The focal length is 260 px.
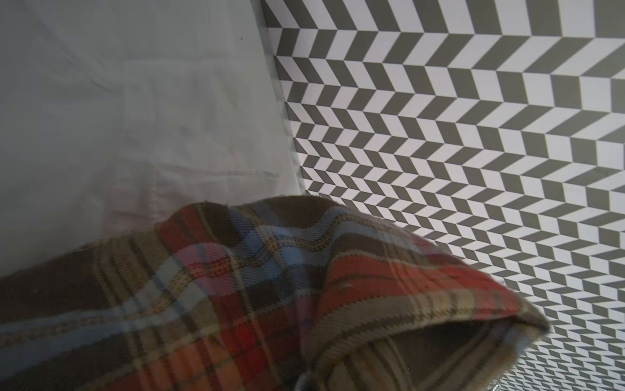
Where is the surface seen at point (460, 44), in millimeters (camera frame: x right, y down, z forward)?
(124, -118, 236)

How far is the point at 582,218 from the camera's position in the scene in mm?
307

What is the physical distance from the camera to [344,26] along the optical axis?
25.5cm

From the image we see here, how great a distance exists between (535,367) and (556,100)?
0.656 metres

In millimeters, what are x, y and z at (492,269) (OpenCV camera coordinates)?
(284, 111, 425)

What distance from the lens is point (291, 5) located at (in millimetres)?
259

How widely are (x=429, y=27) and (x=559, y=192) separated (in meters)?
0.220

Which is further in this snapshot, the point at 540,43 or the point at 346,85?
the point at 346,85

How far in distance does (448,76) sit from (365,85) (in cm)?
7.6

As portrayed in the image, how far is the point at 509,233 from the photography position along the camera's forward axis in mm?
362

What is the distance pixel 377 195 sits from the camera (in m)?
0.408

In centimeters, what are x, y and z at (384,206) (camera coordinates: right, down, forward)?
(11.2, 1.7, 41.8)

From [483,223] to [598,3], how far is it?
0.779ft

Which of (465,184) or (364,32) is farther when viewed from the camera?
(465,184)

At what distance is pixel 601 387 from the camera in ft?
1.820

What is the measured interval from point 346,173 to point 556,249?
0.934 ft

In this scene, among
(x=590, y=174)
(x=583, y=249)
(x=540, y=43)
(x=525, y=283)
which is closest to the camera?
(x=540, y=43)

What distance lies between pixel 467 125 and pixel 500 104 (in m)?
0.031

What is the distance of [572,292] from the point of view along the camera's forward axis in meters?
0.395

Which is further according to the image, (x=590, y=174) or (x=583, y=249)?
(x=583, y=249)

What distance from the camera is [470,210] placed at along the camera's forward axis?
361 millimetres

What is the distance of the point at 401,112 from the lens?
296 mm

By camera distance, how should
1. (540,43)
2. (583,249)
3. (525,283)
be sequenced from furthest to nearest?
(525,283) → (583,249) → (540,43)
